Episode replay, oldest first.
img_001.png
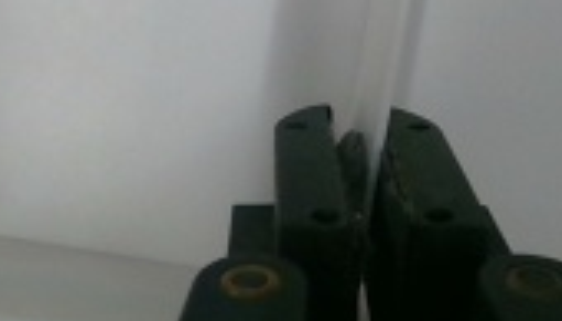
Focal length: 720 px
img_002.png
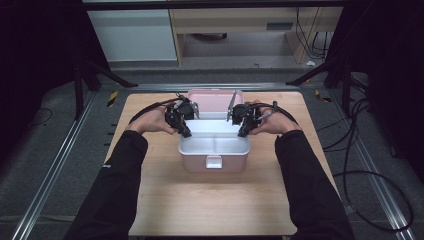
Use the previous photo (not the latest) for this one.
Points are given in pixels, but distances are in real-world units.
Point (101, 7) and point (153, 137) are 1.4 in apart.
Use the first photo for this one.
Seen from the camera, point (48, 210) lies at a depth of 7.5 in.
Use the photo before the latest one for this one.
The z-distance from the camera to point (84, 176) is 7.4 in.
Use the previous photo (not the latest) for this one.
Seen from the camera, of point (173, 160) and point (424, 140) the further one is point (173, 160).
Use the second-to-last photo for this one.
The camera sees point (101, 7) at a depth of 7.2 in.
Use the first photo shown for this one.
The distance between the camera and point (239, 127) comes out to 7.4 in.
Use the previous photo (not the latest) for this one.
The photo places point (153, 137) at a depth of 7.4 in.
